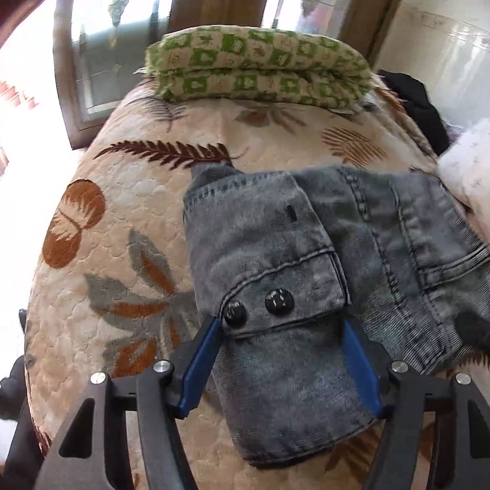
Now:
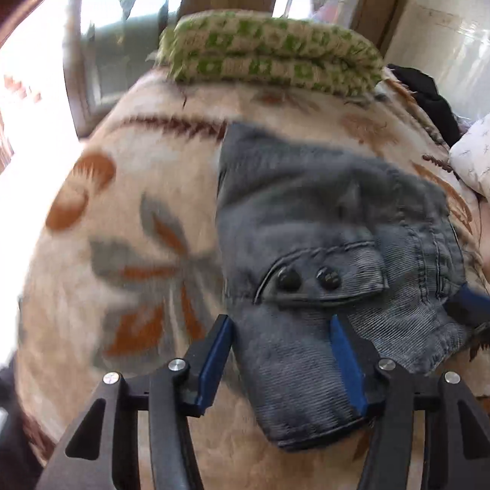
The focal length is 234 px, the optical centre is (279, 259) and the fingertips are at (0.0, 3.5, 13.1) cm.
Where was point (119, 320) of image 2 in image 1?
[117, 352]
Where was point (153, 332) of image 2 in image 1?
[147, 363]
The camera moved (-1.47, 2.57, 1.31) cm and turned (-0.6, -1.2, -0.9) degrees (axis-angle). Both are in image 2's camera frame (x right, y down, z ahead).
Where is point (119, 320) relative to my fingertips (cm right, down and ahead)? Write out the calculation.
Match in image 1: (117, 352)
Lens distortion: too large to triangulate
Depth by eye ≈ 12.8 cm
Right of the camera ≈ -10.9 cm
Down from the camera ≈ 4.2 cm
Offset = (right, down, depth) − fingertips = (-10.9, 4.2, 12.8) − (0.0, 3.5, 13.1) = (-10.9, 0.7, -0.3) cm
If I closed now, would that point be between the fingertips? no
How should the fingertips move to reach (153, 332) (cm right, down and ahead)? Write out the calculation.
Match in image 1: (147, 363)
Lens distortion: too large to triangulate
Depth by eye ≈ 13.1 cm
Right of the camera ≈ -8.2 cm
Down from the camera ≈ 4.8 cm
Offset = (right, down, depth) − fingertips = (-8.2, 4.8, 13.1) − (0.0, 3.5, 13.1) = (-8.2, 1.3, 0.0) cm
If I closed now, would that point be between the fingertips? no
